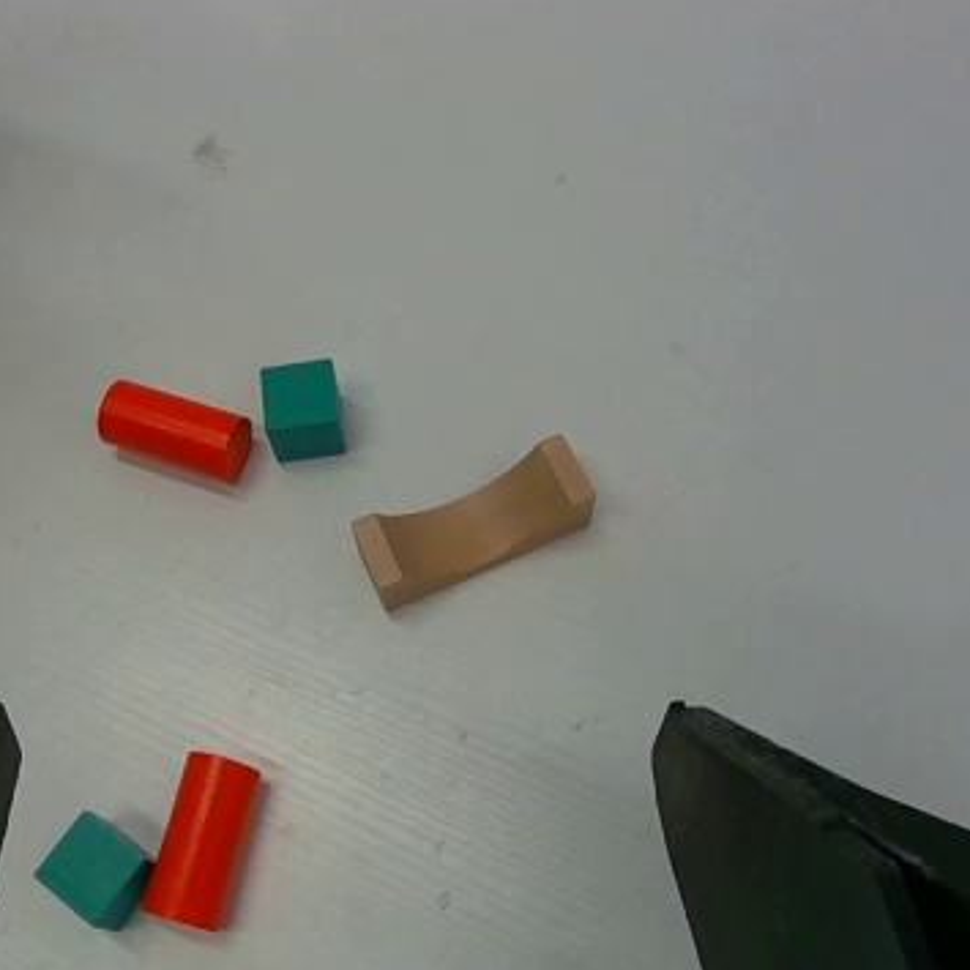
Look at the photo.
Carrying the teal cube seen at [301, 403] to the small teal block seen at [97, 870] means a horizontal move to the left in the frame.
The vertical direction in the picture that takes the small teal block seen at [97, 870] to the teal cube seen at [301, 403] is up.
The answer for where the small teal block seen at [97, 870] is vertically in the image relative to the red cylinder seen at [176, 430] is down.
